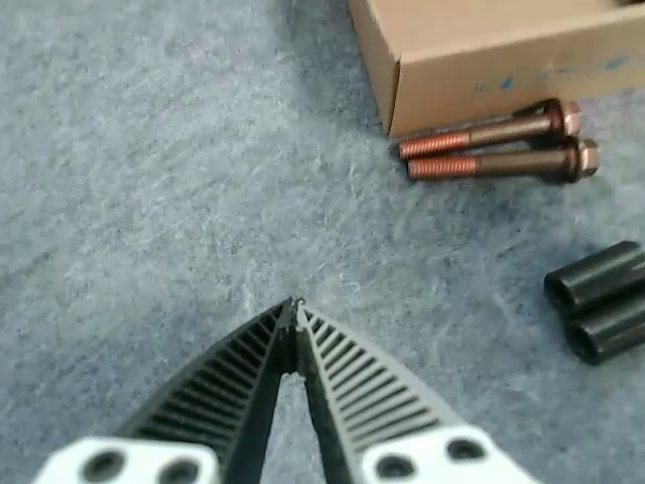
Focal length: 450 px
Input: Seen from the camera, which is farther off, the point at 516,139 or the point at 275,328?
Output: The point at 516,139, it's more distant.
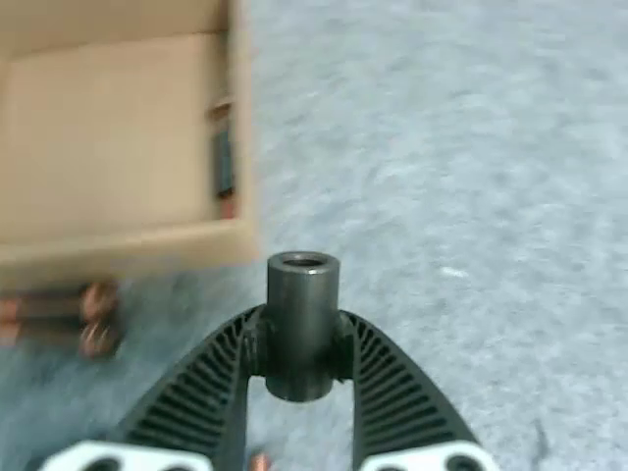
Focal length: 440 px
Input: Seen from the camera, which is farther off, the point at 483,291 or the point at 299,372?
Output: The point at 483,291, it's more distant.
